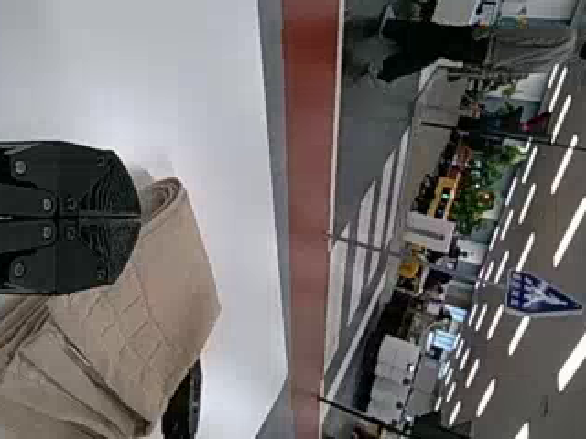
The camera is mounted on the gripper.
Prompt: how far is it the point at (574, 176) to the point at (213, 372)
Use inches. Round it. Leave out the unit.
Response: 333

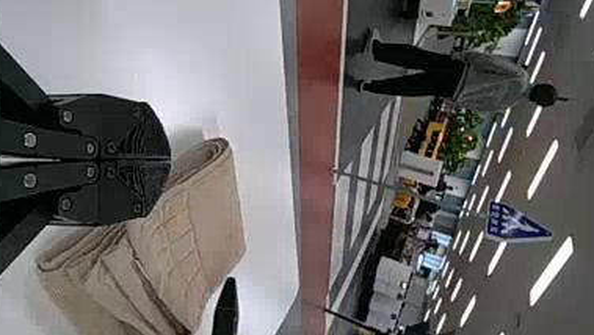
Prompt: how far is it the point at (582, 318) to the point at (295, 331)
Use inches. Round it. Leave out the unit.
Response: 121

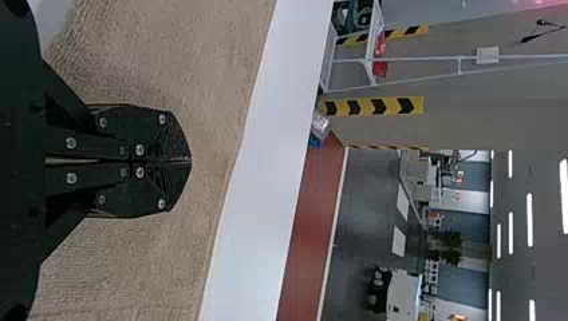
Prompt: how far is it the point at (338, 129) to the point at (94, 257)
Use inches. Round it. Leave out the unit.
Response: 101

